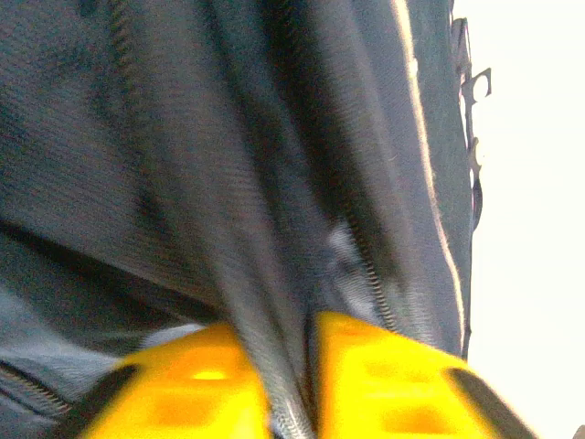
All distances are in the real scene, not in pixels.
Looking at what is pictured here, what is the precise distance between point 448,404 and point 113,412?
0.167 feet

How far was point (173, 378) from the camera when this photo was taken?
0.061 m

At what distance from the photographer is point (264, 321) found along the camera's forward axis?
0.071m

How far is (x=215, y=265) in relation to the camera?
68 mm

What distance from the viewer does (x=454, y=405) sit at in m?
0.055

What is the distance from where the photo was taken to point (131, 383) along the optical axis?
5.9cm

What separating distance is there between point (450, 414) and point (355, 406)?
14 mm

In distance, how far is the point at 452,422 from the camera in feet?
0.169

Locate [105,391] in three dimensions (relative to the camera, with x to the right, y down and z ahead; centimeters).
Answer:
(-3.0, 2.8, 5.7)

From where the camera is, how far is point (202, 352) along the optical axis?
0.230ft

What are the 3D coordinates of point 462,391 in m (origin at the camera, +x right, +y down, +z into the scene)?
(0.028, 0.028, 0.058)

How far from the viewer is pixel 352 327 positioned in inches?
3.15

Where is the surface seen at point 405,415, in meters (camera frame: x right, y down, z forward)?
(0.019, 0.033, 0.059)

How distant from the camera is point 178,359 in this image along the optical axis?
0.220 feet
